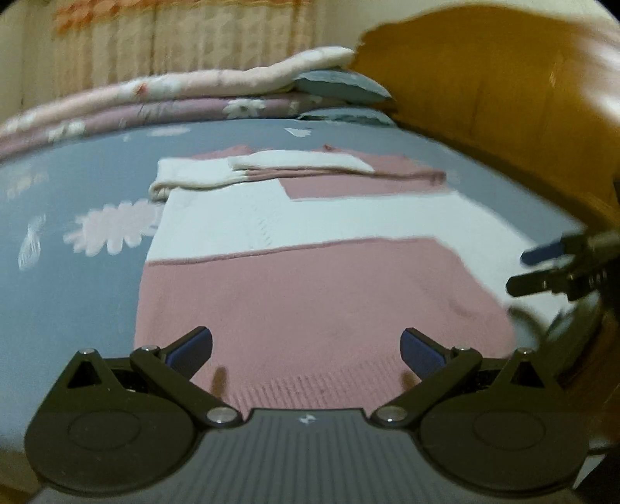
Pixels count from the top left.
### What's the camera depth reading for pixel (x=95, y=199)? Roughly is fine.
about 13 inches

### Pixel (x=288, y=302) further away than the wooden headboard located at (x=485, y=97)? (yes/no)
no

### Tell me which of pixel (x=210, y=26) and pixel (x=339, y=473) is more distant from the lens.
pixel (x=210, y=26)

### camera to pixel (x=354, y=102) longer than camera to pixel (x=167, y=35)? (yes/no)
no

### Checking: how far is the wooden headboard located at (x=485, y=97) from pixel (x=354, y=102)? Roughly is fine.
about 23 inches

